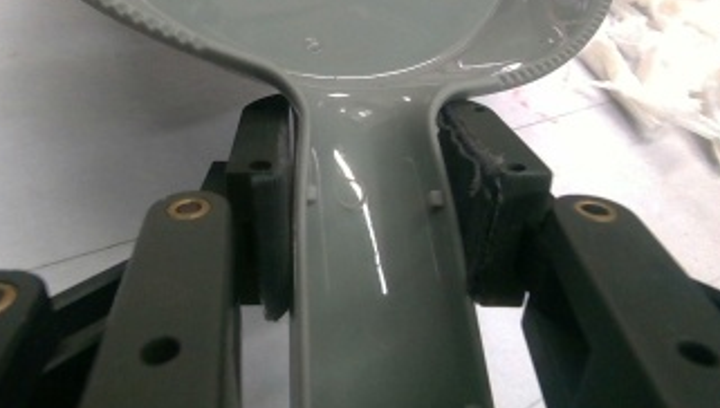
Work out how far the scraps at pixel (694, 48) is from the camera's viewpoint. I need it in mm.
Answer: 250 millimetres
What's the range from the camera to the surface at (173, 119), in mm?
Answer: 154 millimetres
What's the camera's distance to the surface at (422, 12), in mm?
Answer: 136 millimetres
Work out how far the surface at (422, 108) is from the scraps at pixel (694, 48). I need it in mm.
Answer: 219 millimetres
